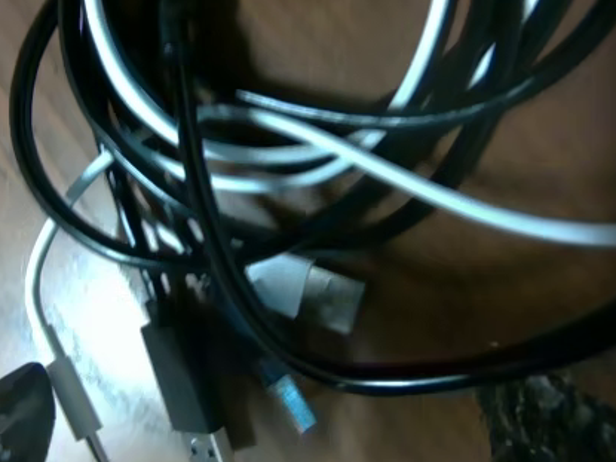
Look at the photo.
depth gap the point at x=551, y=85 vs the point at x=508, y=361: 2.2 cm
camera-to-point at x=561, y=125 distance: 10.5 cm
the point at x=217, y=146 depth from viewpoint: 10.4 cm
camera depth of the point at x=416, y=25: 10.6 cm
est. distance the point at x=561, y=125 to the point at x=61, y=299: 12.5 cm
the point at x=291, y=265 depth: 10.9 cm
point-to-point distance the point at x=217, y=146–the point at x=508, y=361: 6.9 cm
